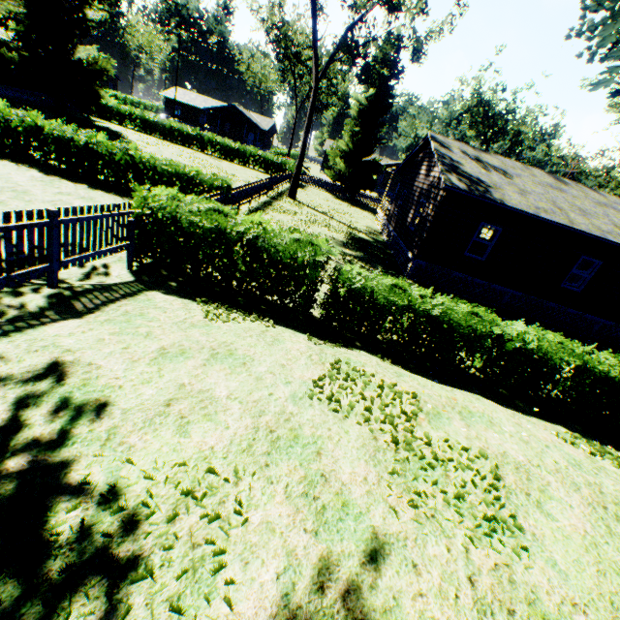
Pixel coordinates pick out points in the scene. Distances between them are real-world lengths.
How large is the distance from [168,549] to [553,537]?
11.8 feet

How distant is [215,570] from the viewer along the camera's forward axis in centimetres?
218

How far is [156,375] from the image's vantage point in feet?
13.4

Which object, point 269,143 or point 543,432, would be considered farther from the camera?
point 269,143

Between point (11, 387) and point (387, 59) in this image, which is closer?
point (11, 387)

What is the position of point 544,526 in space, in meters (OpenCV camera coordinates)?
(2.42, 2.23, 3.19)

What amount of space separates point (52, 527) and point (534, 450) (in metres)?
5.48

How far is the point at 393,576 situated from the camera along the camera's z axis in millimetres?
2404

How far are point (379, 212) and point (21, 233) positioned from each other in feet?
83.7

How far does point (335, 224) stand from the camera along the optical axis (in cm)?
2227

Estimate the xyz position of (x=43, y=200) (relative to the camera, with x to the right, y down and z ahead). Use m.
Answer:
(-9.21, -3.79, 10.70)

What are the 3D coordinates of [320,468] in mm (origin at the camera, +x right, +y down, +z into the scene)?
(106, 1644, 3217)

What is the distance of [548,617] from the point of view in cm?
236

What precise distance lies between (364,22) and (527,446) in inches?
1147

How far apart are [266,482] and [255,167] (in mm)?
39718

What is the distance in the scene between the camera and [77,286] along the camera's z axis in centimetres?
648

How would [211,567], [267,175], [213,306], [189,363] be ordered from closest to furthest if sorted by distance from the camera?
[211,567] → [189,363] → [213,306] → [267,175]

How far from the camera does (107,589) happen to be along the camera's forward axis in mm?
2002

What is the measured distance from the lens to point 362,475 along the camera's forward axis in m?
3.25

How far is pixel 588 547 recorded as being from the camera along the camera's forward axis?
3080mm

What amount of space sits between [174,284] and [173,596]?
7.31m

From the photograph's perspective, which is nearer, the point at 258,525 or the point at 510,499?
the point at 258,525

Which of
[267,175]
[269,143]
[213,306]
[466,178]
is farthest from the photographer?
[269,143]
